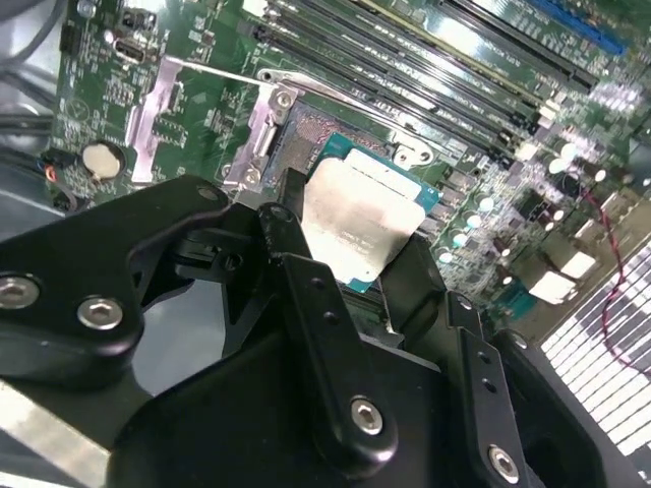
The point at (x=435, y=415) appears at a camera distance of 8.1 cm.
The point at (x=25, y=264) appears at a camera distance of 6.4 cm.
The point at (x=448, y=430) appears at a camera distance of 7.9 cm.
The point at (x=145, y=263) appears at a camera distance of 8.6 cm.
